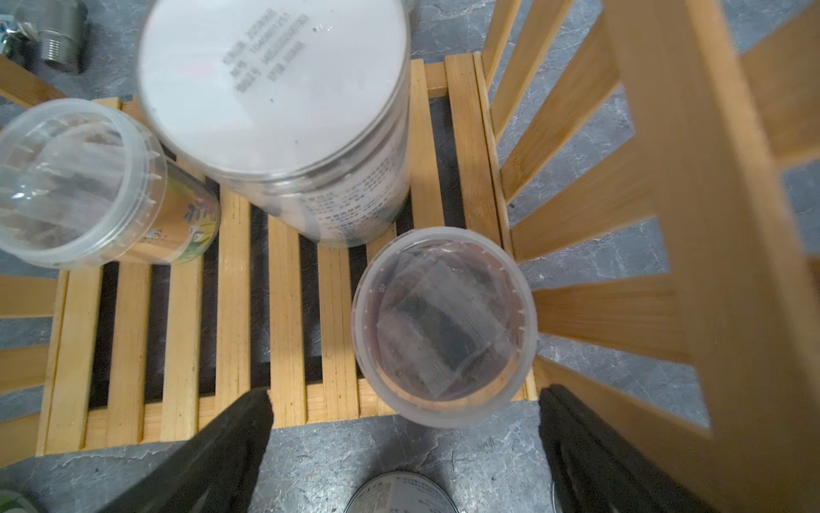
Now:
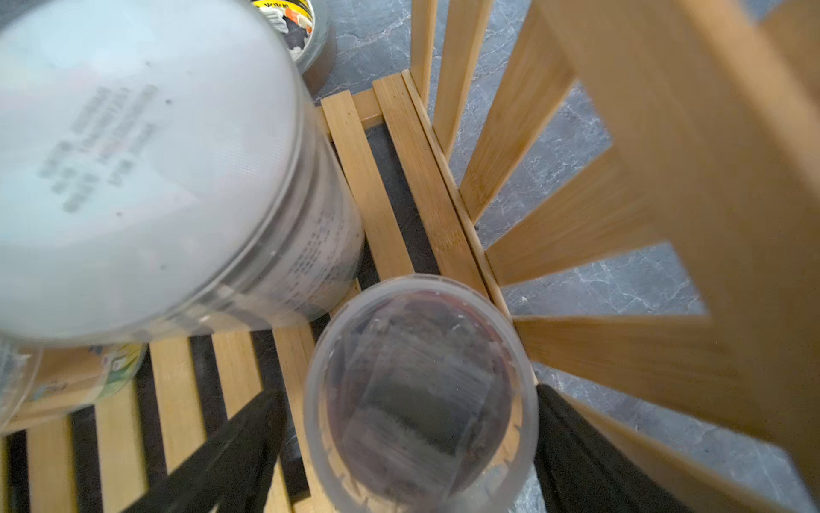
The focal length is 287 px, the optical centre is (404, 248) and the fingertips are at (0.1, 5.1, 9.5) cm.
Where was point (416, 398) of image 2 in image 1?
[440, 319]
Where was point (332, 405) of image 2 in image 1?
[377, 297]
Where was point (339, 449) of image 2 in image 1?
[373, 330]
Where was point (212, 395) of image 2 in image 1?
[258, 289]
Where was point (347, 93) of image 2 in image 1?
[421, 61]
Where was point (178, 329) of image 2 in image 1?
[264, 203]
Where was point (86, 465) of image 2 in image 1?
[157, 316]
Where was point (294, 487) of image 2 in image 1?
[309, 376]
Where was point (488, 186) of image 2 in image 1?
[528, 167]
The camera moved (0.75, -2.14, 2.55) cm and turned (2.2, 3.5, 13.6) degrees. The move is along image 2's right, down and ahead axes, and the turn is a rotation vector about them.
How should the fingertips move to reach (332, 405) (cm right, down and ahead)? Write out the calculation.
Same point in image 1: (377, 297)
Lens distortion: small
Without the rotation = (377, 297) rotated by (-2.2, -3.5, -13.6) degrees = (373, 316)
Shift in y = 316 − 405 = -89 px
Pixels from centre = 316 − 248 = 68 px
Depth = (focal length × move down − pixels from centre × move ahead) / shift = (287 × (-2.14) − 68 × 2.55) / (-89) = (-614.18 − 173.4) / (-89) = -787.58 / (-89) = 8.8 cm
Right of the camera ≈ -2.2 cm
Down from the camera ≈ 4.5 cm
From the fingertips = (right, down, depth) − fingertips = (-2.2, 4.5, 8.8) − (0.1, 5.1, 9.5) = (-2.3, -0.6, -0.7) cm
Would closing now pinch that exact spot? maybe
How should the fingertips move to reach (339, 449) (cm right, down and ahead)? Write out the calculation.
Same point in image 1: (373, 330)
Lens distortion: small
Without the rotation = (373, 330) rotated by (-2.2, -3.5, -13.6) degrees = (377, 350)
Shift in y = 350 − 449 = -99 px
Pixels from centre = 350 − 248 = 102 px
Depth = (focal length × move down − pixels from centre × move ahead) / shift = (287 × (-2.14) − 102 × 2.55) / (-99) = (-614.18 − 260.1) / (-99) = -874.28 / (-99) = 8.8 cm
Right of the camera ≈ -2.0 cm
Down from the camera ≈ 5.8 cm
From the fingertips = (right, down, depth) − fingertips = (-2.0, 5.8, 8.8) − (0.1, 5.1, 9.5) = (-2.1, 0.7, -0.7) cm
Would closing now pinch that exact spot? maybe
